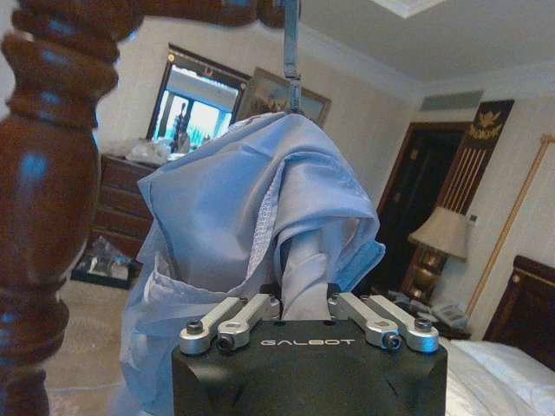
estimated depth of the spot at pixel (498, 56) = 2538 millimeters
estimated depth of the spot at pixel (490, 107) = 2743 millimeters
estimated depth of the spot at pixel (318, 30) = 3156 millimeters
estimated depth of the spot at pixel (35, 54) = 225 millimeters
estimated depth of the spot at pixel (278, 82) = 3248 millimeters
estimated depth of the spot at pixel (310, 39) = 3239 millimeters
